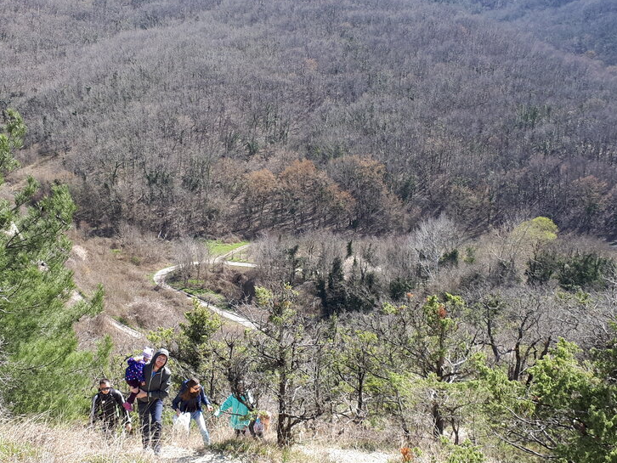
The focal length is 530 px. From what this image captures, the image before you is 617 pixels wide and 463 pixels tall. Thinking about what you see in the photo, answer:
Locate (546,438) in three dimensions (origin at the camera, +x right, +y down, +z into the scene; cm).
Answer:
(207, 183, 490)

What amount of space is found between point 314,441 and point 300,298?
3561 cm

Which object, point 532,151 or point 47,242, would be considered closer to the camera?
point 47,242

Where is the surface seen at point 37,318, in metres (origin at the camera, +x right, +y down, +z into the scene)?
(-5.34, 1.71, 9.93)

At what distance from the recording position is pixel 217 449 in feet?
23.4

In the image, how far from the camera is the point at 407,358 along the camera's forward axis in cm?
1411

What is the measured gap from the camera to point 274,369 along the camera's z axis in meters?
8.09

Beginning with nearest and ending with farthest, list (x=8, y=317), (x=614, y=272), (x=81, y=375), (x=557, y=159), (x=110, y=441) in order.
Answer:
(x=110, y=441)
(x=8, y=317)
(x=81, y=375)
(x=614, y=272)
(x=557, y=159)

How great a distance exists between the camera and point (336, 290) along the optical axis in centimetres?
4608

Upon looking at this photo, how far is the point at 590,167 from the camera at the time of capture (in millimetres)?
78597

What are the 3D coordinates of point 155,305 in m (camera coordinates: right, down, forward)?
(-11.57, 5.61, 39.01)

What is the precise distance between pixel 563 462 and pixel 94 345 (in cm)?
1551

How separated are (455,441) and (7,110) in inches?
410

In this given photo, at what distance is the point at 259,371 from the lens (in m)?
9.87

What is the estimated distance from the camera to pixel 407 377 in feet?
36.1

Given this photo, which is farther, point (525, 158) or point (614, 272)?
point (525, 158)

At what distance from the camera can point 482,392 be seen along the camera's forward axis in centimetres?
884

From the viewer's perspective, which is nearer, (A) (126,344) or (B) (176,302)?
(A) (126,344)

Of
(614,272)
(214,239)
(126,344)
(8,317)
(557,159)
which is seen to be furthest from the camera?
(557,159)

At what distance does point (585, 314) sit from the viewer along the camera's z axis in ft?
53.6

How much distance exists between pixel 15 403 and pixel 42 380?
0.63 m

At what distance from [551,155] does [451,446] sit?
86.5 metres

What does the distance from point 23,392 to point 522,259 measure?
1696 inches
